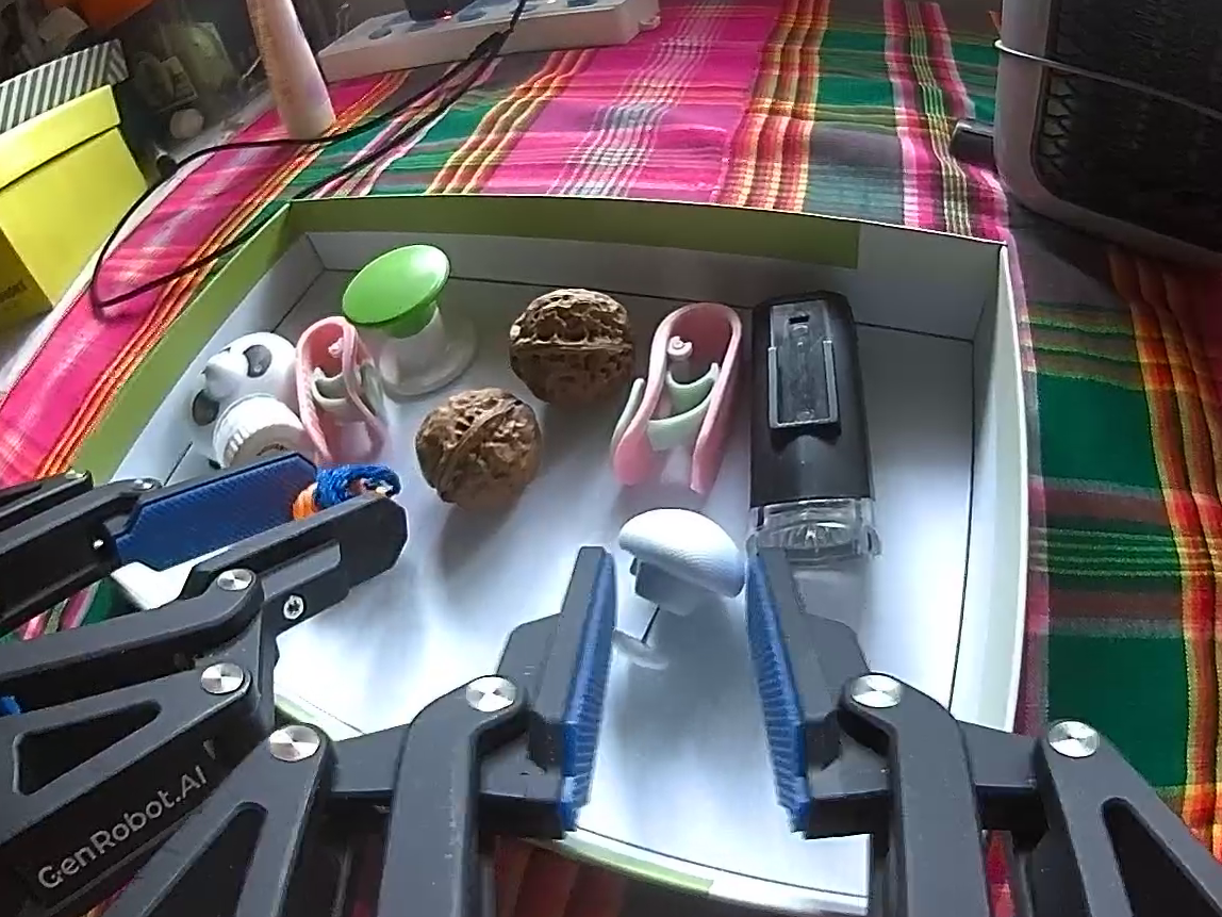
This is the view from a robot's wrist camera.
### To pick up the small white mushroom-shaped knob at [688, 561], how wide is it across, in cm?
2.0 centimeters.

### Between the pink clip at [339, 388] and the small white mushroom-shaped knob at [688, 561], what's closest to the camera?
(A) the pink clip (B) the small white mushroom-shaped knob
(B)

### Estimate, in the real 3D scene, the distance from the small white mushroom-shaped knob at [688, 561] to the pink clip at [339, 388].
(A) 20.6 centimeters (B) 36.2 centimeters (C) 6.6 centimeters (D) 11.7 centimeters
(D)

